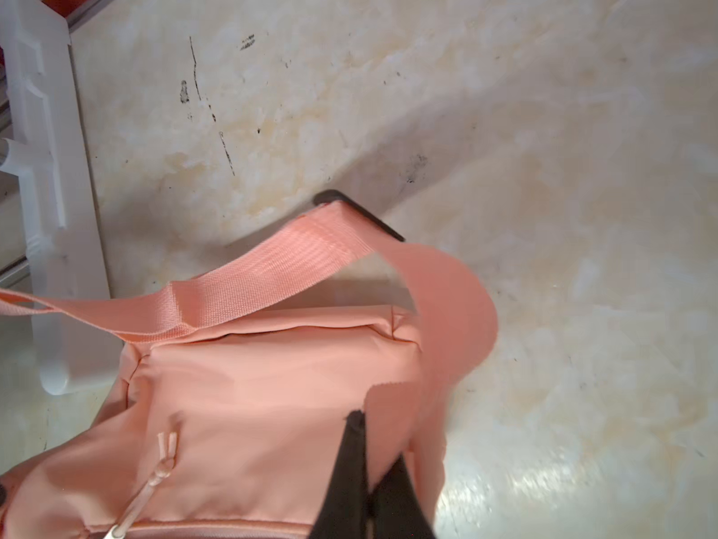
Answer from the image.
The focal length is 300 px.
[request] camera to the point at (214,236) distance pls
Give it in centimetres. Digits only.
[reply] 26.4
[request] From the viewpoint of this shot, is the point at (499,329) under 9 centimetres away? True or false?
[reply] False.
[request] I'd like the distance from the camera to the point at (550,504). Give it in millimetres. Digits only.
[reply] 175
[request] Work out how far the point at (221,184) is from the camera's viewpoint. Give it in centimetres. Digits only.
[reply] 26.7
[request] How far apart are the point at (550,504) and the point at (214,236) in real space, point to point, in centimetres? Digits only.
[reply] 29.7
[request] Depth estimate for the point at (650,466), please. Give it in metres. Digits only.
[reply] 0.162
